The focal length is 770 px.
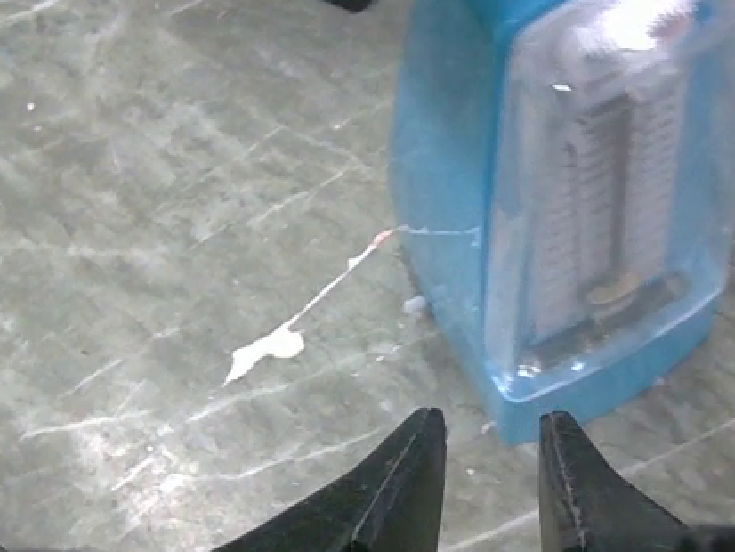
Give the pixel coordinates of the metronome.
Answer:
[572, 155]

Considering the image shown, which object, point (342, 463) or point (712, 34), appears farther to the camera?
point (342, 463)

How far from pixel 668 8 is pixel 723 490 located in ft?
0.697

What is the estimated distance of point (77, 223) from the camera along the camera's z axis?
347mm

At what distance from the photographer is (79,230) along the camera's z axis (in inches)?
13.63

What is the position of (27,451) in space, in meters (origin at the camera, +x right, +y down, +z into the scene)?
(-0.129, 0.069, 0.325)

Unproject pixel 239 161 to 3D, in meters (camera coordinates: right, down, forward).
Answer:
(-0.051, -0.047, 0.341)

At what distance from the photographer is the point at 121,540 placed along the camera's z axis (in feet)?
1.010

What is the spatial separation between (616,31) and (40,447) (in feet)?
0.935

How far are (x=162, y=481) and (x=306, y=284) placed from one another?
0.093m

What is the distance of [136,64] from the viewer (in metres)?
0.362

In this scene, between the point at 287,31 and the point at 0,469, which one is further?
the point at 287,31

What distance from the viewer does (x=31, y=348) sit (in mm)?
337

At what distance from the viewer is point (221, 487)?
0.306 m

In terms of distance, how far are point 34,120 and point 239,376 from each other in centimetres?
14.6

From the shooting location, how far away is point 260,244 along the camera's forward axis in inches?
12.94

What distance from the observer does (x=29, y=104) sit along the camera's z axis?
1.204 ft
